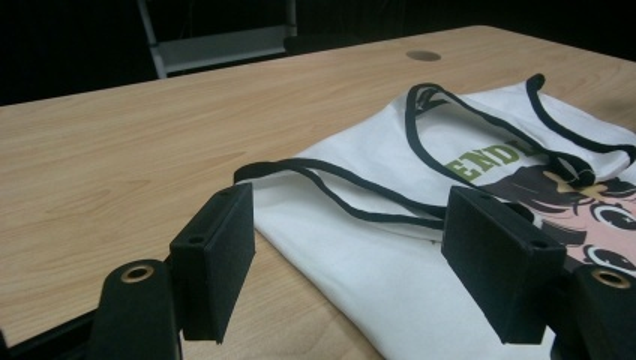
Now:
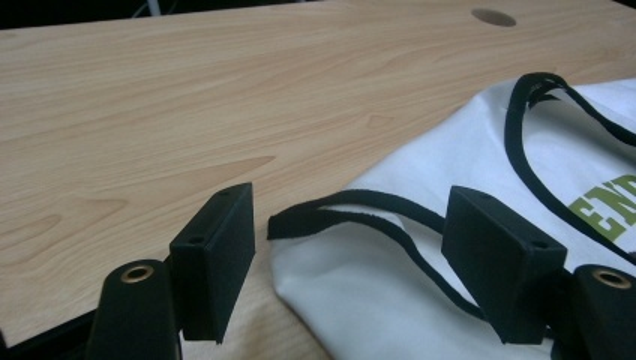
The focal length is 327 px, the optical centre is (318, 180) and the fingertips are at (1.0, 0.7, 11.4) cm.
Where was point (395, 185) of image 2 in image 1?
[319, 156]
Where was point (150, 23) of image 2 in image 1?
[162, 83]
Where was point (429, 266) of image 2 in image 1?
[338, 197]
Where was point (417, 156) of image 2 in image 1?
[337, 141]
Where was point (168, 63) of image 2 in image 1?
[175, 106]
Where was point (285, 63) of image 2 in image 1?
[257, 99]
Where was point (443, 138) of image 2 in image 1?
[359, 130]
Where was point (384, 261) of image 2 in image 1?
[308, 194]
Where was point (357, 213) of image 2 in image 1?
[291, 166]
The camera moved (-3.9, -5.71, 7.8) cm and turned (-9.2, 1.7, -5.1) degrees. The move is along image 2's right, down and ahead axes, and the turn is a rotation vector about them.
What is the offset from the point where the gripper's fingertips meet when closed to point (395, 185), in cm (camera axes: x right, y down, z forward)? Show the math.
Match in image 1: (319, 156)
Lens distortion: small
With the camera's turn undone = (319, 156) rotated by (9.2, -1.7, 5.1) degrees = (314, 102)
Disparity in y = 102 − 185 = -83 px
Pixels from centre = 102 − 180 = -78 px
Depth = (focal length × move down − pixels from centre × move ahead) ÷ disparity = (327 × (-5.71) − (-78) × 7.8) ÷ (-83) = (-1867.17 − (-608.4)) ÷ (-83) = -1258.77 ÷ (-83) = 15.2 cm
Right of the camera = (x − centre x) × depth ÷ focal length = (395 − 318) × 15.2 ÷ 327 = 3.6 cm
Down from the camera = (y − centre y) × depth ÷ focal length = (185 − 180) × 15.2 ÷ 327 = 0.2 cm
From the fingertips = (right, down, depth) − fingertips = (3.6, 0.2, 15.2) − (1.0, 0.7, 11.4) = (2.6, -0.5, 3.8) cm
Would closing now pinch that exact spot? no
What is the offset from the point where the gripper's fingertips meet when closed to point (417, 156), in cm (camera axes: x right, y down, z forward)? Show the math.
Match in image 1: (337, 141)
Lens distortion: small
With the camera's turn undone = (337, 141) rotated by (9.2, -1.7, 5.1) degrees = (334, 88)
Disparity in x = 334 − 417 = -83 px
Pixels from centre = 334 − 318 = 16 px
Depth = (focal length × move right − pixels from centre × move ahead) ÷ disparity = (327 × (-3.9) − 16 × 7.8) ÷ (-83) = (-1275.3 − 124.8) ÷ (-83) = -1400.1 ÷ (-83) = 16.9 cm
Right of the camera = (x − centre x) × depth ÷ focal length = (417 − 318) × 16.9 ÷ 327 = 5.1 cm
Down from the camera = (y − centre y) × depth ÷ focal length = (156 − 180) × 16.9 ÷ 327 = -1.2 cm
From the fingertips = (right, down, depth) − fingertips = (5.1, -1.2, 16.9) − (1.0, 0.7, 11.4) = (4.1, -1.9, 5.5) cm
Would closing now pinch that exact spot? no
